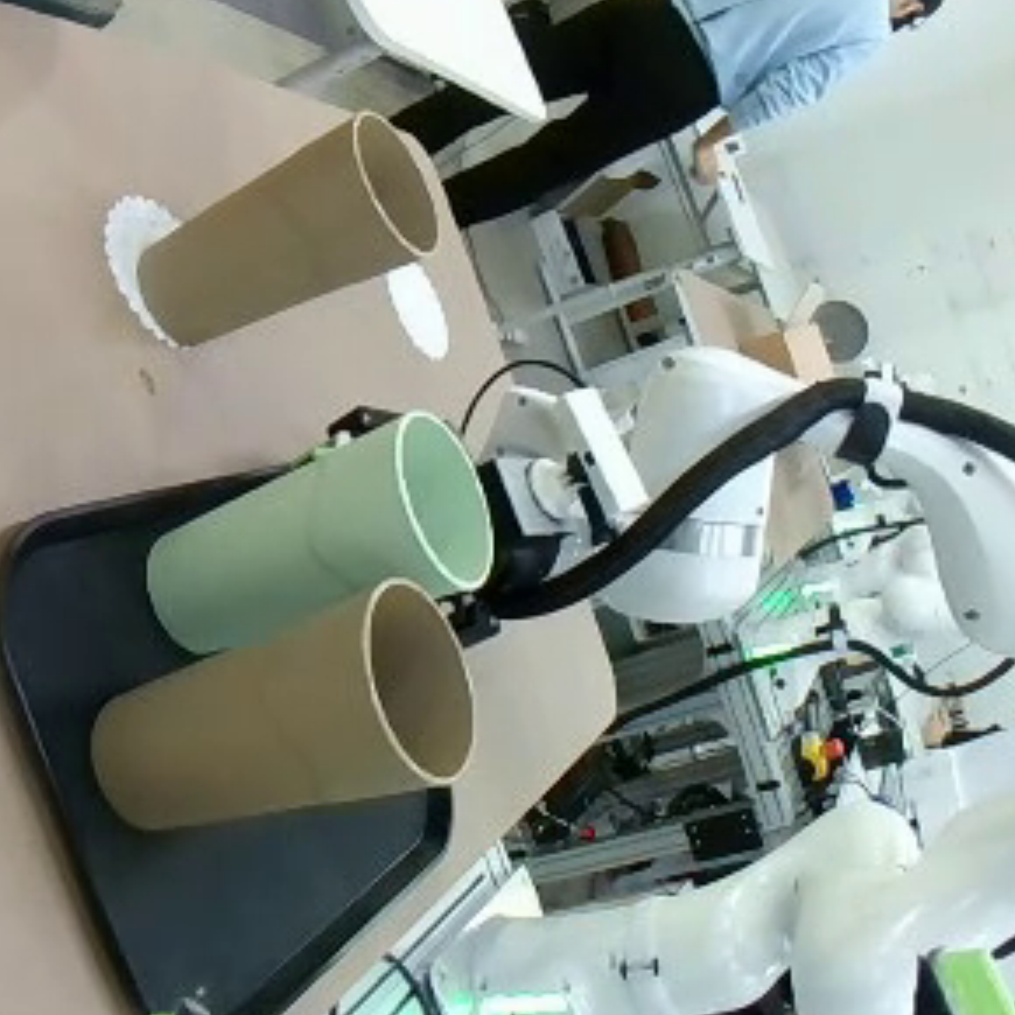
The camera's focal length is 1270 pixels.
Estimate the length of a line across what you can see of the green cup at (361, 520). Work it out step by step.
Actual size ≈ 17.3 cm
Endpoints: (147, 575), (480, 491)
Size in pixels = √((480 - 147)² + (575 - 491)²) = 343 px
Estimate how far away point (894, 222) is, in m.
5.22
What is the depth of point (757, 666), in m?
2.47
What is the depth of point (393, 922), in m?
0.74
